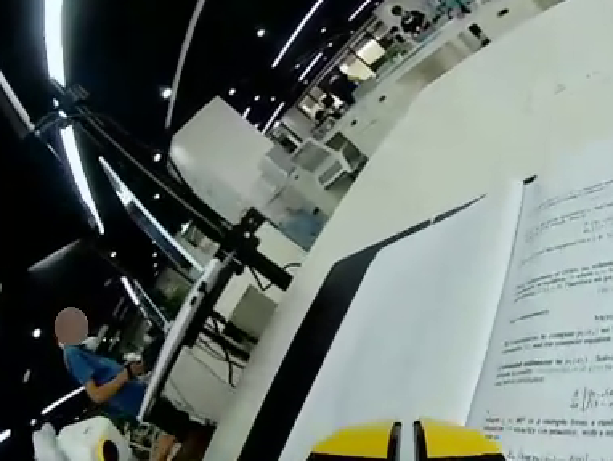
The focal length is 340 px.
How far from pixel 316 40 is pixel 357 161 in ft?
10.888

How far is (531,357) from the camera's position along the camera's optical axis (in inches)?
4.37

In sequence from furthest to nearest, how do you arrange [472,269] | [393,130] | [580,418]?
[393,130]
[472,269]
[580,418]

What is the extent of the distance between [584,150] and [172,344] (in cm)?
50.4

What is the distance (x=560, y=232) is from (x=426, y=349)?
0.103 meters

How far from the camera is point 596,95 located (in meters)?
0.196

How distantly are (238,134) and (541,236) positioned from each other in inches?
191.37

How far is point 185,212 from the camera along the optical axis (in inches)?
24.50

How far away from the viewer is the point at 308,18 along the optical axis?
4889mm

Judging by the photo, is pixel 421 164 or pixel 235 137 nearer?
pixel 421 164

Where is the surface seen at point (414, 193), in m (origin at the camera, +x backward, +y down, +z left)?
(-0.385, -0.045, -0.126)

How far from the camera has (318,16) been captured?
16.619 ft

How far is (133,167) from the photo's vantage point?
0.599m

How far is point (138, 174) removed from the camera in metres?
0.601

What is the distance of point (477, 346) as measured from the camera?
0.475 feet

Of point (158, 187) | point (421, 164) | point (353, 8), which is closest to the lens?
point (421, 164)

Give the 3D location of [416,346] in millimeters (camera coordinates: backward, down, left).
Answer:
(-189, 70, -65)

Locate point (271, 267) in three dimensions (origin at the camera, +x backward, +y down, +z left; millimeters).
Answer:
(-657, 69, 68)

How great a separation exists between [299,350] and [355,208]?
0.944ft

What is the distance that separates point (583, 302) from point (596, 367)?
3.2 cm

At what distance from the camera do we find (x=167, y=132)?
4483mm

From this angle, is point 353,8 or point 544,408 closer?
point 544,408

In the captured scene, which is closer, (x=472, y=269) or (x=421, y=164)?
(x=472, y=269)
